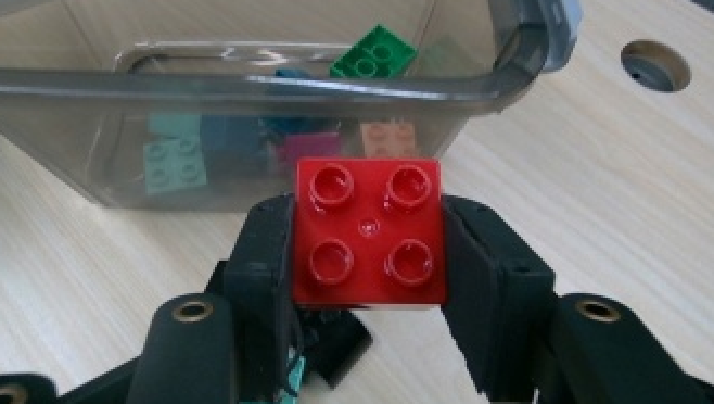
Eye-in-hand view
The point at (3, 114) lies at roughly 16 centimetres from the camera.
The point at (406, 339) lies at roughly 25 centimetres from the camera.
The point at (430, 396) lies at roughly 24 centimetres from the camera.
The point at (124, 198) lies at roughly 24 centimetres from the camera.
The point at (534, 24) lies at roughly 17 centimetres from the camera.
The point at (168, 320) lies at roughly 7 centimetres from the camera.
